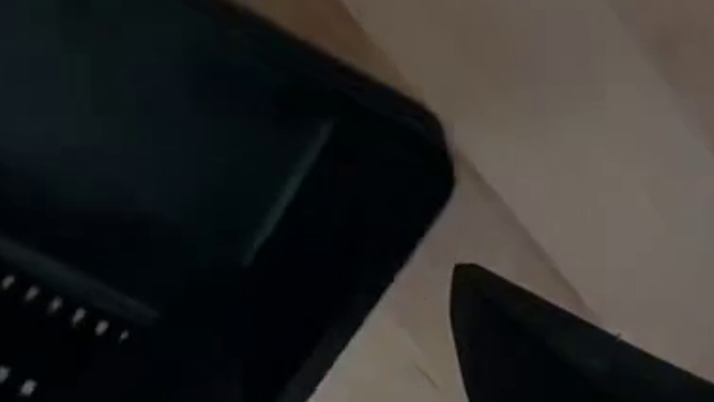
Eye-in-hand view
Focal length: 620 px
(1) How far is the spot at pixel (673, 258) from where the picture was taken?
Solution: 172 millimetres.
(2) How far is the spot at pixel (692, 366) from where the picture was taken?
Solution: 185 millimetres.
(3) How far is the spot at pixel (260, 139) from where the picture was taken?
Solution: 160 millimetres.
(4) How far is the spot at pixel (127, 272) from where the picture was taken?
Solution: 177 millimetres.
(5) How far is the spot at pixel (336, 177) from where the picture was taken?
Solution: 164 millimetres.
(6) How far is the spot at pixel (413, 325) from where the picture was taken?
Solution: 182 millimetres.
